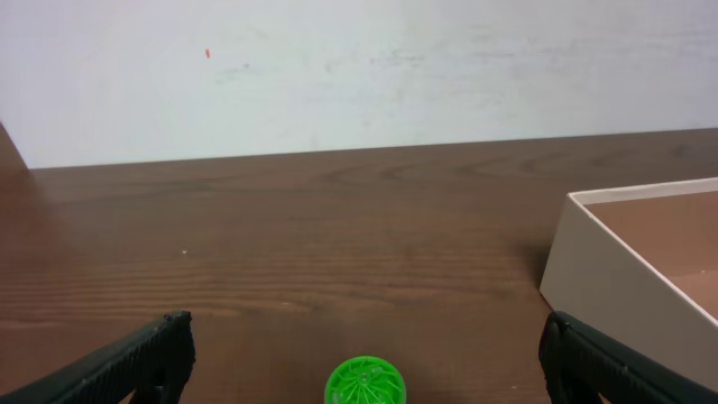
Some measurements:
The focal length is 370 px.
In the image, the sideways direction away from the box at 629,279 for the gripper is left.
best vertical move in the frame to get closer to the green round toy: down
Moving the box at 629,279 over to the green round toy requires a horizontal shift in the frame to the left.
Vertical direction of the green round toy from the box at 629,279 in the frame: down
